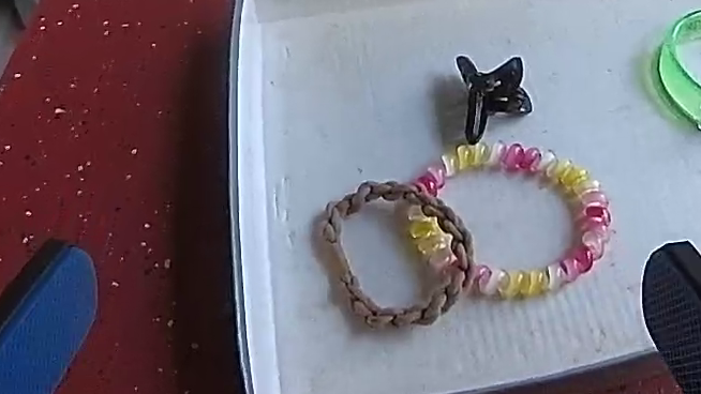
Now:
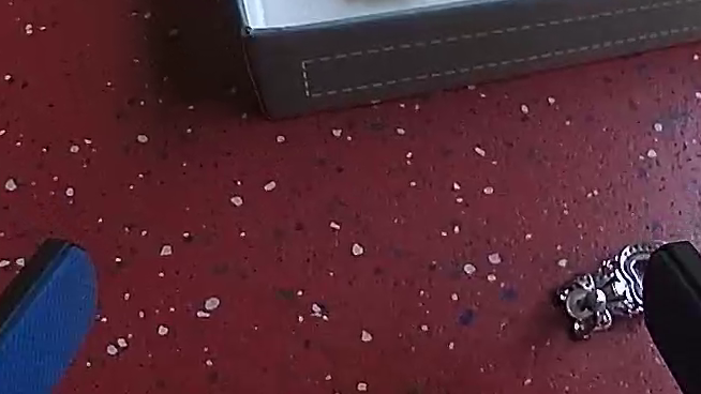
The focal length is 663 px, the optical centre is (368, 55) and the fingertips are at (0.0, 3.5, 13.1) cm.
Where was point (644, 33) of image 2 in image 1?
[626, 379]
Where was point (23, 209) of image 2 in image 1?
out of view
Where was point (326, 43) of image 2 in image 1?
out of view
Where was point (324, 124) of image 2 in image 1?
out of view
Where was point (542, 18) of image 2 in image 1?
[532, 372]
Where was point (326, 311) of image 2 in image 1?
out of view
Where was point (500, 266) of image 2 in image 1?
out of view
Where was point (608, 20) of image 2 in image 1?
[595, 366]
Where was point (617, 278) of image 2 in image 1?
out of view
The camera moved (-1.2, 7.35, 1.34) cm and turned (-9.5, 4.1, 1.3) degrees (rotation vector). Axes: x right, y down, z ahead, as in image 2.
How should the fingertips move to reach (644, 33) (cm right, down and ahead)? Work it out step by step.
In image 1: (626, 379)
Lens distortion: too large to triangulate
Depth by eye: about 18.0 cm
Right of the camera: about 8.0 cm
Down from the camera: about -0.6 cm
From the fingertips = (right, down, depth) - fingertips = (8.0, -0.6, 18.0) - (0.0, 3.5, 13.1) = (8.0, -4.1, 4.9) cm
Between the fingers? no
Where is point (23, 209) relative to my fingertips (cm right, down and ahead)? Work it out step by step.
In image 1: out of view, so can't triangulate
Depth by eye: about 16.4 cm
Right of the camera: about -9.7 cm
Down from the camera: about 4.3 cm
From the fingertips = (right, down, depth) - fingertips = (-9.7, 4.3, 16.4) - (0.0, 3.5, 13.1) = (-9.7, 0.8, 3.3) cm
Between the fingers? no
